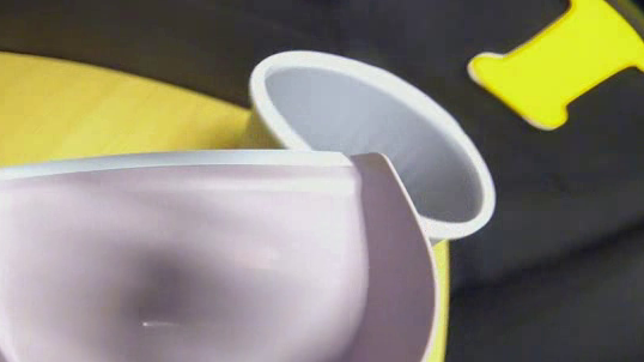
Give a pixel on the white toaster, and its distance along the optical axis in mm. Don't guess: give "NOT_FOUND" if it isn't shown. NOT_FOUND
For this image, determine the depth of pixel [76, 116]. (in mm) roughly 540 mm
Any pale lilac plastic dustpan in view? yes
